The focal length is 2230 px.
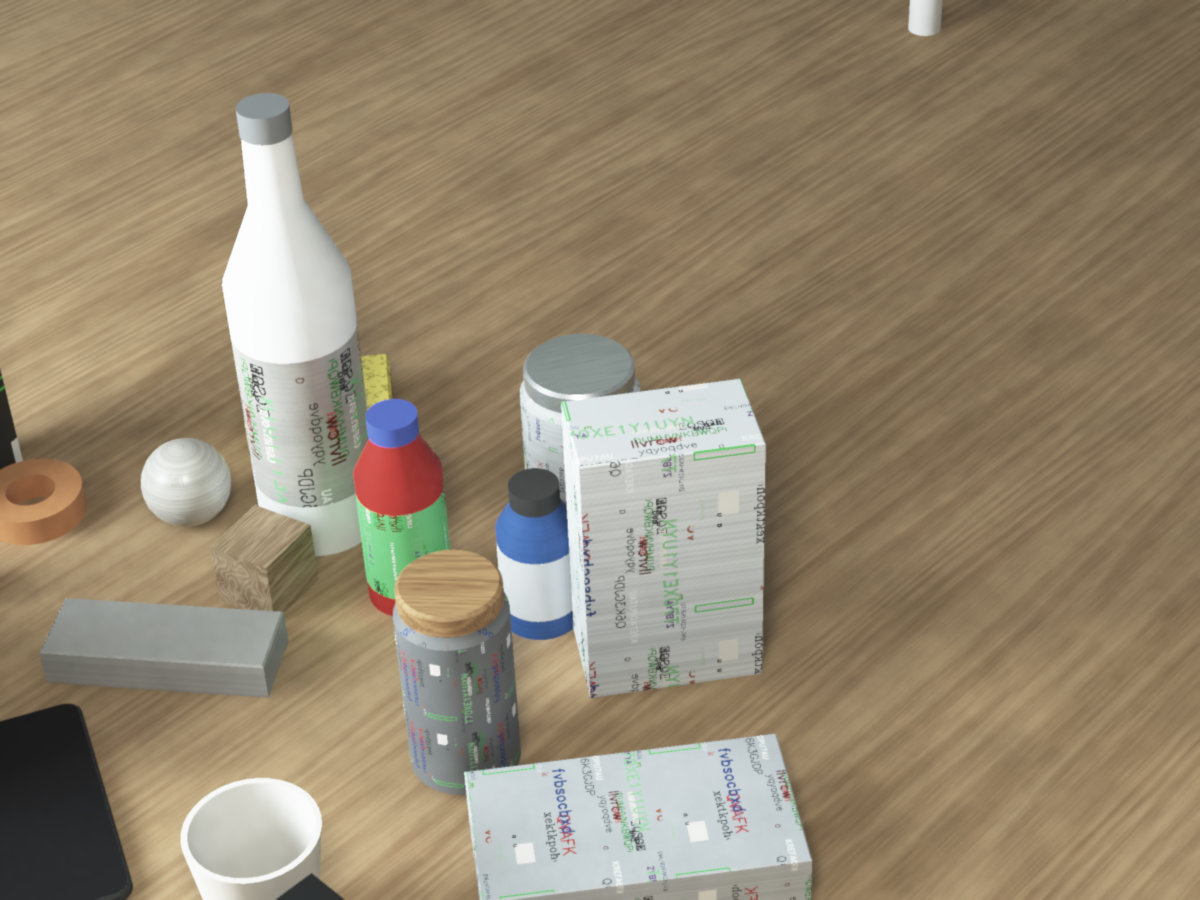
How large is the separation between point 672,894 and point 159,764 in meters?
0.316

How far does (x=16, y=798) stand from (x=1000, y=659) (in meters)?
0.570

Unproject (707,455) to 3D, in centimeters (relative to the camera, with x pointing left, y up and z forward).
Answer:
(-5.8, -0.3, 120.2)

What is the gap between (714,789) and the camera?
1.187 m

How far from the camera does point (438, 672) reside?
1177mm

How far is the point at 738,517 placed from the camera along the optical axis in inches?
48.51

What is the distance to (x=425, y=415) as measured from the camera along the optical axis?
1521 millimetres

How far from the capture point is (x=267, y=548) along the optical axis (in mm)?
1346

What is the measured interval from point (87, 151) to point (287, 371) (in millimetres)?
588

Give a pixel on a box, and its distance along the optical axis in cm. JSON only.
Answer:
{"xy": [665, 536], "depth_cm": 123.2}

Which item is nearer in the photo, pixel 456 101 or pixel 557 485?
pixel 557 485

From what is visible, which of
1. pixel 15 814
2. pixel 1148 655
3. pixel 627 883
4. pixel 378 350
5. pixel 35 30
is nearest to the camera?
pixel 627 883

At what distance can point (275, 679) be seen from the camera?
51.94 inches

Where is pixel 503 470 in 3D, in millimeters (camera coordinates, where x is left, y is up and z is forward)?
(64, -14, 1470)

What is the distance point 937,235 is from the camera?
167.8 centimetres

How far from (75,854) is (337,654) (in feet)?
0.674

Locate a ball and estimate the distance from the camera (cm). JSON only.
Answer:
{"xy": [186, 482], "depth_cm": 139.7}

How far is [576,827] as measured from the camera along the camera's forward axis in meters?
1.169

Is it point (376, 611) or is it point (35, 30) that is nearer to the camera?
point (376, 611)
